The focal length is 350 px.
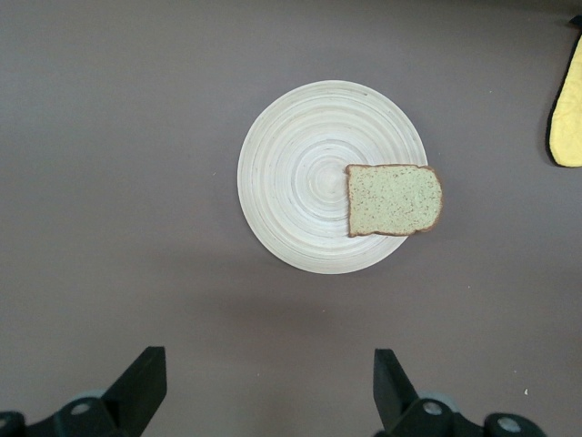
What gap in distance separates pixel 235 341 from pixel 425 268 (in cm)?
35.2

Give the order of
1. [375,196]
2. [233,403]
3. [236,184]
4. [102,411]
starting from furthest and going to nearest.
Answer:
[233,403] > [236,184] > [375,196] > [102,411]

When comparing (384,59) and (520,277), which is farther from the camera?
(520,277)

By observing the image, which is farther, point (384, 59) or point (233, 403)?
point (233, 403)

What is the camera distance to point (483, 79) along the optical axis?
1.855ft

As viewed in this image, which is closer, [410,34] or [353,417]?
[410,34]

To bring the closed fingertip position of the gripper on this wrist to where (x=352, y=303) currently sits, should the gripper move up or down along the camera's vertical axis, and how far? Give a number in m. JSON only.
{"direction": "down", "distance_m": 0.078}

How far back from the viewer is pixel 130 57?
0.559 m

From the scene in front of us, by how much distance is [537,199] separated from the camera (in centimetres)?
58.8

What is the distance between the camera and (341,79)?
56.6 centimetres

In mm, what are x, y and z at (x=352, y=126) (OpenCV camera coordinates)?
(92, -152, 554)

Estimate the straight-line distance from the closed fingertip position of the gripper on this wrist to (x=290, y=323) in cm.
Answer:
46.3

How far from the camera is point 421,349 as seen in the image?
0.618 metres

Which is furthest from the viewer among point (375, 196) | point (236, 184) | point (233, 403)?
point (233, 403)

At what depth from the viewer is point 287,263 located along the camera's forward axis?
0.575 m

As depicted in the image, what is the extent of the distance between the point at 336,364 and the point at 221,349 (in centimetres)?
20.4

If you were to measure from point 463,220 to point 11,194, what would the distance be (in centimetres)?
76.1

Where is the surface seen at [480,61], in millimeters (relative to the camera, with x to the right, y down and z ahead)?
(301, -259, 562)

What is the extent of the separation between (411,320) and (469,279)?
0.123 m

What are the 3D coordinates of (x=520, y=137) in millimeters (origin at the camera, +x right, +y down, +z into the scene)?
(374, -141, 576)

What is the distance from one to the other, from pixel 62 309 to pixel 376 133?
2.001ft

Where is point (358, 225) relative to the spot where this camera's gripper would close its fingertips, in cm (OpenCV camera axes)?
(11.3, -5.8, 39.2)

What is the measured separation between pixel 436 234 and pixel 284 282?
0.888ft

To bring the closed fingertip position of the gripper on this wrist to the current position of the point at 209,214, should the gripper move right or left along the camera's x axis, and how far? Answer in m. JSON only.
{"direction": "left", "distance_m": 0.131}

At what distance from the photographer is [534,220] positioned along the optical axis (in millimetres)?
592

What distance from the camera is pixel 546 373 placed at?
2.046ft

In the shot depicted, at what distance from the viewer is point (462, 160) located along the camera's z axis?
0.581 m
